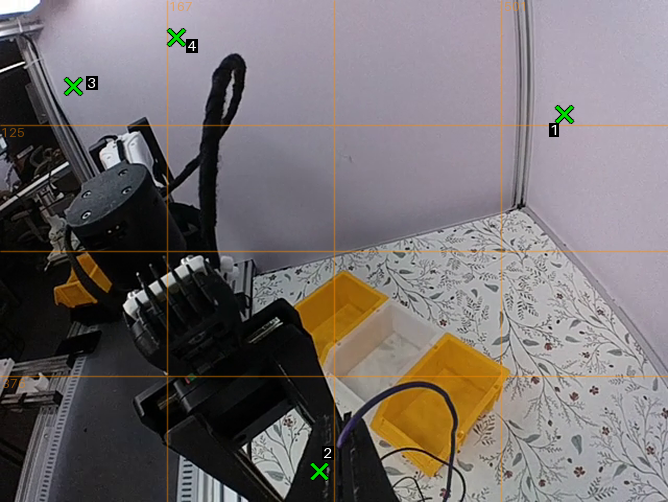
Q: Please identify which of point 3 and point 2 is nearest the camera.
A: point 2
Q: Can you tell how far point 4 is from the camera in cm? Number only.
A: 55.2
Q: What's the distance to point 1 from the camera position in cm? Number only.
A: 59.9
